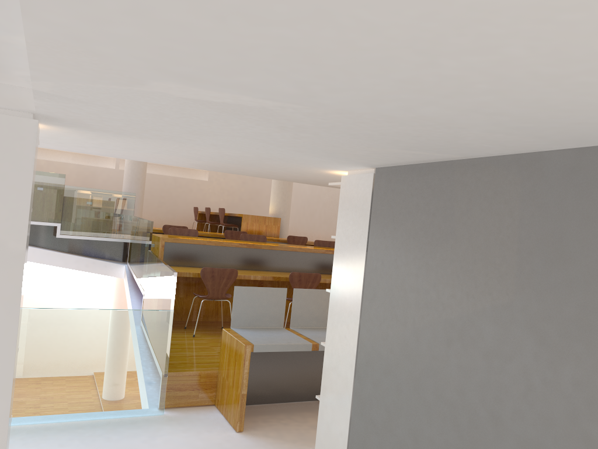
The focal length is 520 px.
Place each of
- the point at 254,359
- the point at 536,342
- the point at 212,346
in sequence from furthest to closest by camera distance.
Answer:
the point at 212,346
the point at 254,359
the point at 536,342

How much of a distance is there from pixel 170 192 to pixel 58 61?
37.6 feet

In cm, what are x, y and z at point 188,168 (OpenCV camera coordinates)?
(-274, -139, 1287)

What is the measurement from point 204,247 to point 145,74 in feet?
15.4

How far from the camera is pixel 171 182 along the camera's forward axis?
12.5 metres

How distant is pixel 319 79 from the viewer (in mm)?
1232

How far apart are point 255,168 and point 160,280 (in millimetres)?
1611

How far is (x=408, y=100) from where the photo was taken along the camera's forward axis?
134cm

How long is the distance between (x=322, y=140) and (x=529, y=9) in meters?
1.35

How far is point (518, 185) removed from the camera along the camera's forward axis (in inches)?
76.6

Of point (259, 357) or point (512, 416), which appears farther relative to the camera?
point (259, 357)

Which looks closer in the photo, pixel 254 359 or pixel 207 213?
pixel 254 359

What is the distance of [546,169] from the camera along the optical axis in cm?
184

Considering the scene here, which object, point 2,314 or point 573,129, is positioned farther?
point 2,314

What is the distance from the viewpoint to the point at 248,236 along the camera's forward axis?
23.3 feet

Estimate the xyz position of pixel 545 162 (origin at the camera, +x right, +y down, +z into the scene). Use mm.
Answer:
(880, -220, 1851)

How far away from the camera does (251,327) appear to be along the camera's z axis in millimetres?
4161

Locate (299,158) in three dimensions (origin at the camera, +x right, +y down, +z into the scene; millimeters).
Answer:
(2, -349, 2748)

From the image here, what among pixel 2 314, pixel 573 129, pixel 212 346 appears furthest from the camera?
pixel 212 346

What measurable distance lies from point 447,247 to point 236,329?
87.9 inches

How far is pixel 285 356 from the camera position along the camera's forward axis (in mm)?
4268

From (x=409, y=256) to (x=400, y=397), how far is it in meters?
0.67

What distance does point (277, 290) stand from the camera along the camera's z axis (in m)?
4.24
